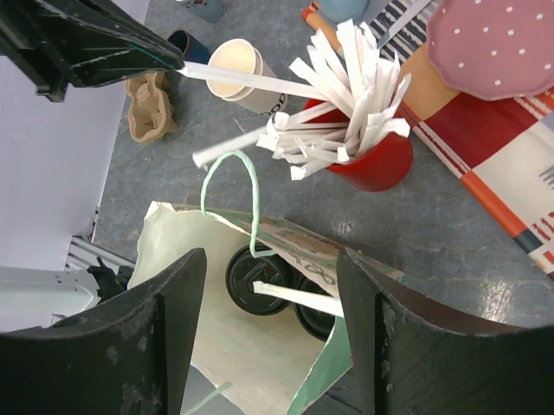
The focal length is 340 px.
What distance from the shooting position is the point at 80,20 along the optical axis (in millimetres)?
218

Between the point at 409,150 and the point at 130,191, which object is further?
the point at 130,191

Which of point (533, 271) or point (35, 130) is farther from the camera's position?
point (35, 130)

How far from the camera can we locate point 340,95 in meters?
0.382

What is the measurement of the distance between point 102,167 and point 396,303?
94.7cm

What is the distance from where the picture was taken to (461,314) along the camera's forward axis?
0.080 meters

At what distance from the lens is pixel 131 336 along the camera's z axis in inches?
2.83

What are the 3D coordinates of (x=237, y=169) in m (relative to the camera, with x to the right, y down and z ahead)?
(-0.070, -0.072, 0.625)

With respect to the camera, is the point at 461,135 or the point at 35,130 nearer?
the point at 461,135

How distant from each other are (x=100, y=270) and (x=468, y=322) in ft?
2.096

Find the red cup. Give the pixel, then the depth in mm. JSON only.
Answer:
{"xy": [380, 164], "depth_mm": 386}

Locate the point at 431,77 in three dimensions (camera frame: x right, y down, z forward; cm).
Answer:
(22.0, -18.4, 47.2)

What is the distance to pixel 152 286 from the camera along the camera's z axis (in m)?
0.100

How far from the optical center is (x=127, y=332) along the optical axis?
0.231 ft

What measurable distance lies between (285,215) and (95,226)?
1.714 feet

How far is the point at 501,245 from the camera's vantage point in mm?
412

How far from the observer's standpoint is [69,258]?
851mm

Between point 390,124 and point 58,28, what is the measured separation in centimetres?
26.0

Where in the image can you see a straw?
(251,80)
